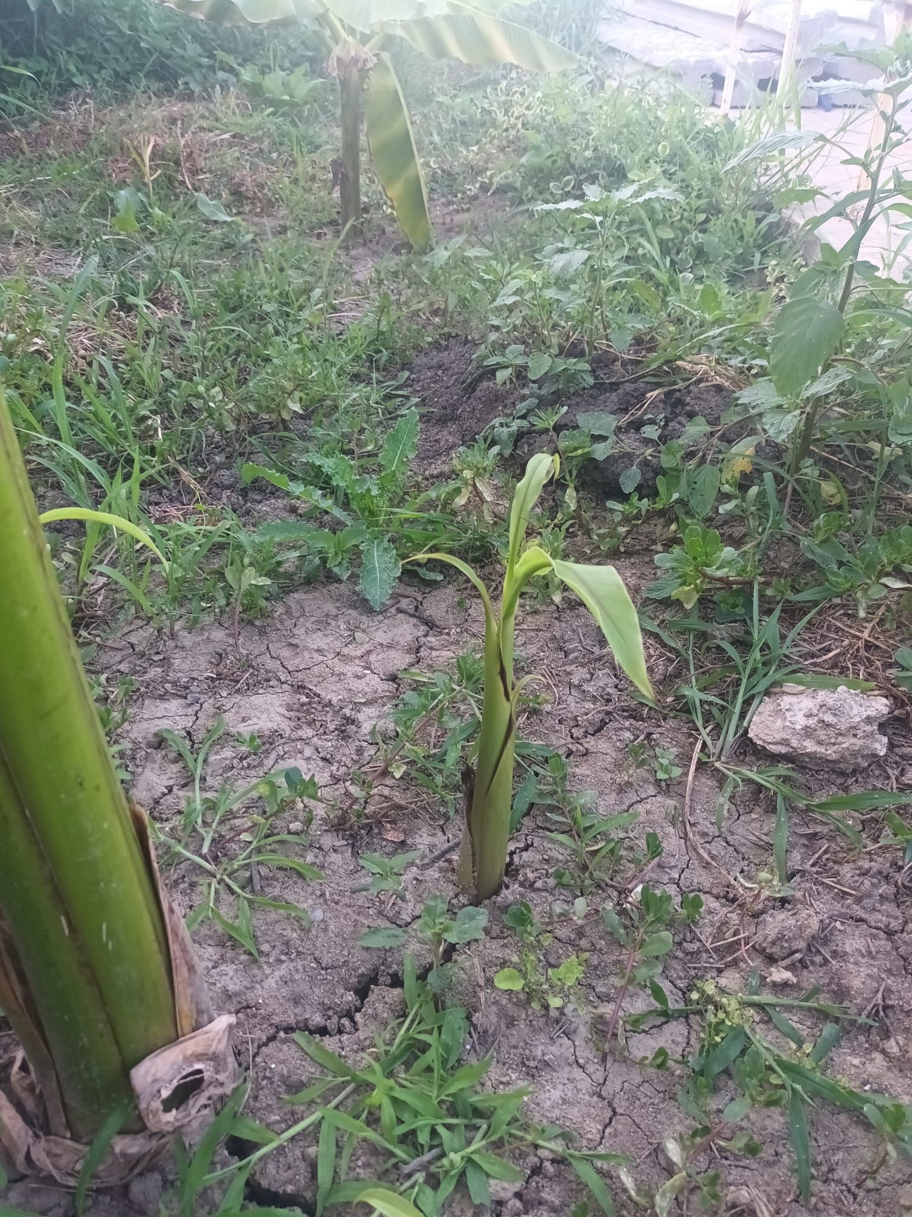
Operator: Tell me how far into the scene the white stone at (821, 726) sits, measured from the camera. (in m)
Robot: approx. 1.131 meters
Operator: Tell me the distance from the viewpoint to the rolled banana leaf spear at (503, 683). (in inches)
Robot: approx. 36.1 inches
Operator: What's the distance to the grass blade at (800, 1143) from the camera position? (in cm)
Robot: approx. 85.6 centimeters
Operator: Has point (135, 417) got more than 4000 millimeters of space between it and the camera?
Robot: no
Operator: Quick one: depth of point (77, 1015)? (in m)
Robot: approx. 0.758 meters
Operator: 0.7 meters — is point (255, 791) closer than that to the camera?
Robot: no
